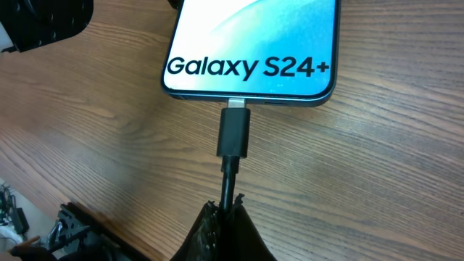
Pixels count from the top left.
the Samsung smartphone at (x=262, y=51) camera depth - 10cm
